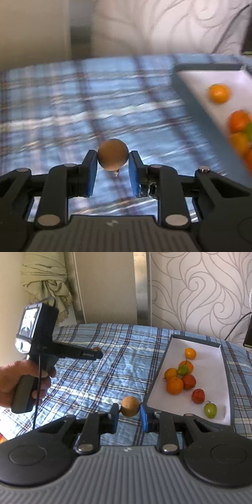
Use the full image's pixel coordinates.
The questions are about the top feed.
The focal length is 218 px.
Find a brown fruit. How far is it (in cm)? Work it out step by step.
Location: (113, 157)
Edge pixels: (103, 168), (121, 140)
Size in pixels = √((121 - 103)² + (168 - 140)²) = 33 px
Actual size ≈ 2.2 cm
Depth = focal length · actual size / size in pixels = 218 · 2.2 / 33 = 14.5 cm
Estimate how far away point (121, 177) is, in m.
0.23
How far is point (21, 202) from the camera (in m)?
0.07
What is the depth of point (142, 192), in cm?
10.2
